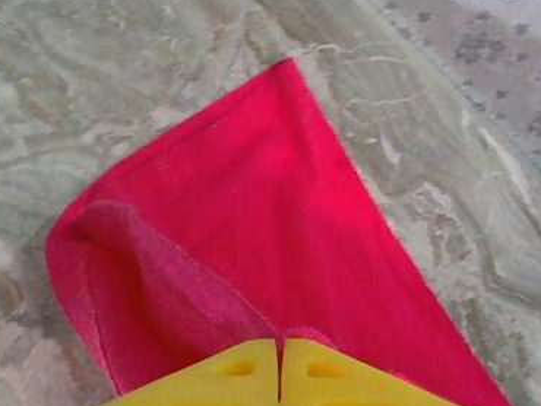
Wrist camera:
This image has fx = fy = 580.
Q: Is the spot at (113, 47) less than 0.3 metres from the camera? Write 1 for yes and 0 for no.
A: 0
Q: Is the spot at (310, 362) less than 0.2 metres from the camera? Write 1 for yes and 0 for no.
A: 1
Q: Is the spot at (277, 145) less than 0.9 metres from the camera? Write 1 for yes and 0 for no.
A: 1
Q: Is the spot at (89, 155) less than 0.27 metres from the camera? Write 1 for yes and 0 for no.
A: 0
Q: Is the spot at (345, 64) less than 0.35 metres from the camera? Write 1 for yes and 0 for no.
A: 0
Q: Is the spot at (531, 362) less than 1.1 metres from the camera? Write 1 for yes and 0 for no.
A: 1
